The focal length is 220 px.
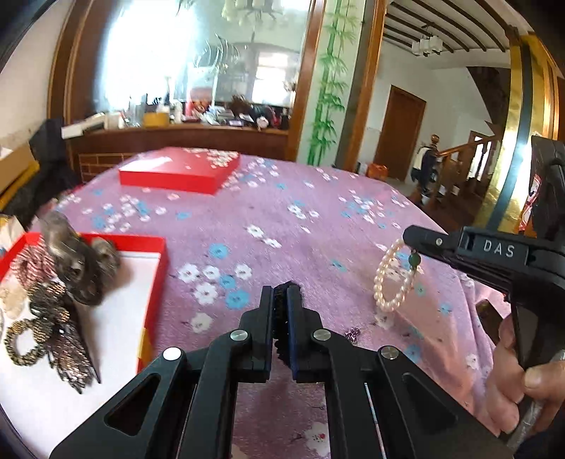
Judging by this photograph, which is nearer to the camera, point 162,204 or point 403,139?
point 162,204

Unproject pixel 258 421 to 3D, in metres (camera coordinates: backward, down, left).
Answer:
(-0.107, 0.126, 0.015)

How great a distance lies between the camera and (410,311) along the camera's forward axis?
21.4cm

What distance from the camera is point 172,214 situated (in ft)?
1.015

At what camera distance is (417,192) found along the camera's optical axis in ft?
8.341

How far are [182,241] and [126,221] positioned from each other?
0.364 feet

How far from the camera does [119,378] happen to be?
3.92 inches

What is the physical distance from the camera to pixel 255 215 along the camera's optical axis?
0.349 metres

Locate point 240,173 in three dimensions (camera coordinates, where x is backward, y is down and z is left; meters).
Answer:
(-0.519, -0.155, 0.101)

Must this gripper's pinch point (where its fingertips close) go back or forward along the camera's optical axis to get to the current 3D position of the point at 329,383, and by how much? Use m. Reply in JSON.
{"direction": "back", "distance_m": 0.071}

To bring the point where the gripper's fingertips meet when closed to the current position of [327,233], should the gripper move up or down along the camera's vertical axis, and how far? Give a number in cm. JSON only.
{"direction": "up", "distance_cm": 3.9}

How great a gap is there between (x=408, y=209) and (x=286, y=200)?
356mm

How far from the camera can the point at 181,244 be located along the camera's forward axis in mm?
255

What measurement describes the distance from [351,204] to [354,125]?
49.8 centimetres

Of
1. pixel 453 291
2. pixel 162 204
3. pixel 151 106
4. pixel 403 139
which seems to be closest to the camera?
pixel 453 291

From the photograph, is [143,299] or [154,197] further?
[154,197]

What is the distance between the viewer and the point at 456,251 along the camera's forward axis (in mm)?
114

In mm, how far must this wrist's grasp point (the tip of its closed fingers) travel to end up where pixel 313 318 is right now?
41

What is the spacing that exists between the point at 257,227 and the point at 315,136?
765 millimetres

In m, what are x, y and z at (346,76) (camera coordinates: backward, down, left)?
(-0.743, -0.714, -0.292)

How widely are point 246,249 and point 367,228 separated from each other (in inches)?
9.18

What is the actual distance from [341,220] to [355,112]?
0.637m

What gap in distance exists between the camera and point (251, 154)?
784mm

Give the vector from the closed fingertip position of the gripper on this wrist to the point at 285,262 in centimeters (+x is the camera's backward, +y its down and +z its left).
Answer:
(-13.0, -0.3, -0.6)

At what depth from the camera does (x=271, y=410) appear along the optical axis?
0.116 m

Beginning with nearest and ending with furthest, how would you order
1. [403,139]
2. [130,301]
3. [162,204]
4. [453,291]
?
[130,301]
[453,291]
[162,204]
[403,139]
